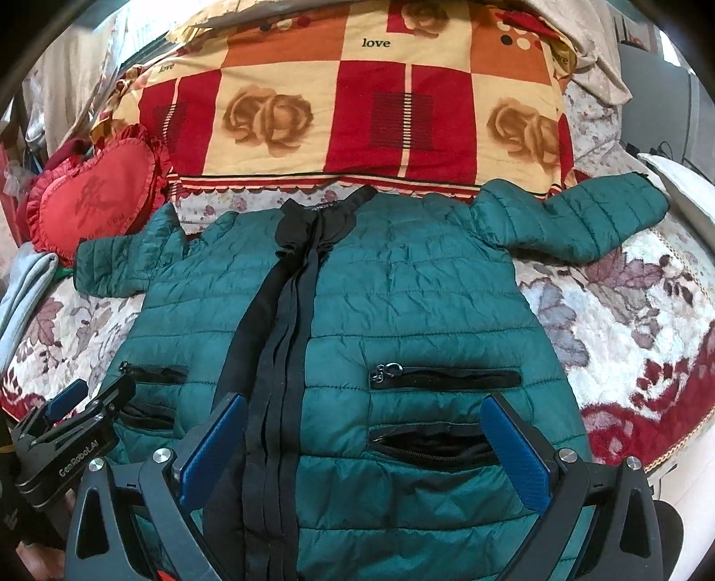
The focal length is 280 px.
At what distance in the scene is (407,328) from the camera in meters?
0.21

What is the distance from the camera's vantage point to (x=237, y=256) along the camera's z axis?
328 millimetres

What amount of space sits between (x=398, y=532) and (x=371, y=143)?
1.769 feet

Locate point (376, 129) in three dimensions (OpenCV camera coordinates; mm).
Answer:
(31, -347, 424)

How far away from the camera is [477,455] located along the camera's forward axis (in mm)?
146

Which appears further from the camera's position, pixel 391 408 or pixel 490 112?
pixel 490 112

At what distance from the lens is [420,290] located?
23.8 cm

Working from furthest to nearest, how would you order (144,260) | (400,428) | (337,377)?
(144,260) > (337,377) > (400,428)

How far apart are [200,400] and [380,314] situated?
0.16 meters

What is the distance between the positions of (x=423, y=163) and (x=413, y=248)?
0.846 feet

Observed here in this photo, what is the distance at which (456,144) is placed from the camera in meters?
0.42

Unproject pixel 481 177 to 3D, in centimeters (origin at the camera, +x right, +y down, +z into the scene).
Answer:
(22.4, -26.0, 43.0)

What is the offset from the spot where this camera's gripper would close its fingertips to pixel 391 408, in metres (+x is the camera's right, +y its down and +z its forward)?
(0.020, 0.023, 0.044)

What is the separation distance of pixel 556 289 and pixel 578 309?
0.04m

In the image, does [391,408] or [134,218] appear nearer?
[391,408]

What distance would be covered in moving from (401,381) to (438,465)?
0.06 meters

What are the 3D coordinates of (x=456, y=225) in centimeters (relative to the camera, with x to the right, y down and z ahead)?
(11.7, -11.3, 31.1)

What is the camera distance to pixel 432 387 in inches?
7.04

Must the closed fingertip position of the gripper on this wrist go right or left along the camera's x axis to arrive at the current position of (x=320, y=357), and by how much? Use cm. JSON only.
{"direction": "left", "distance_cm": 3.0}

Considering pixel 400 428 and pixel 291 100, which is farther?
pixel 291 100

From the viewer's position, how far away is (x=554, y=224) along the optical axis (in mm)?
288

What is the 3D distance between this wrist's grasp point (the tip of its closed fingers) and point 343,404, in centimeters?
5.4

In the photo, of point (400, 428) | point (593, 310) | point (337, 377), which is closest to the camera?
point (400, 428)

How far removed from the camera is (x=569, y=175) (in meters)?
0.36

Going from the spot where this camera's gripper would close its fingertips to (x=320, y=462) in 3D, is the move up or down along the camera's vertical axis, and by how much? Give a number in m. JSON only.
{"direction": "down", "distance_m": 0.053}

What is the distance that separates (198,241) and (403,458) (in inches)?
18.00

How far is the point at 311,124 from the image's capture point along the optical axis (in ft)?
1.40
